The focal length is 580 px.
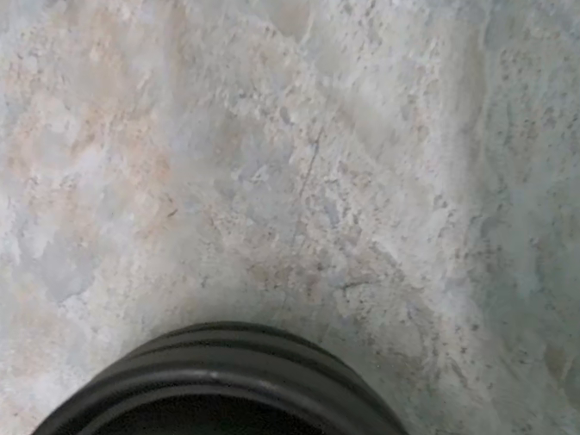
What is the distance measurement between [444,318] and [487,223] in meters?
0.025

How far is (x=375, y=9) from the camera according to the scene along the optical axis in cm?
16.0

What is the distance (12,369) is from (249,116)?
0.084 meters

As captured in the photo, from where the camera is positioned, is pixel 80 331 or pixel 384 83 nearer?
pixel 80 331

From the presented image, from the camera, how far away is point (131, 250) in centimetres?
14.2

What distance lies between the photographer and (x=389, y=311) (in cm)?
15.1

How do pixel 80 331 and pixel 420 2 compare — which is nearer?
pixel 80 331

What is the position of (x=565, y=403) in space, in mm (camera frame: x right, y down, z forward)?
(70, 46, 156)

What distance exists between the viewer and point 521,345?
0.156m

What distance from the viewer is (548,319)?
158 millimetres

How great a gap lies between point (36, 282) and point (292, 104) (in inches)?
3.01

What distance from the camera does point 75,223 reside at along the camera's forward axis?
5.55 inches

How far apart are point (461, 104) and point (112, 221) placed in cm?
9.2

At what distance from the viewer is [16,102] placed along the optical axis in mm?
142

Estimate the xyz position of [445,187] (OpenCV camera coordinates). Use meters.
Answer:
(0.039, -0.006, 0.158)

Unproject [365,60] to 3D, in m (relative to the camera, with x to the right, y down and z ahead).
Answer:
(0.018, -0.035, 0.158)

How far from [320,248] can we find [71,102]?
0.071m

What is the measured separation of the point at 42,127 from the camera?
143 millimetres

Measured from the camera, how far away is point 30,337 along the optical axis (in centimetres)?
13.6
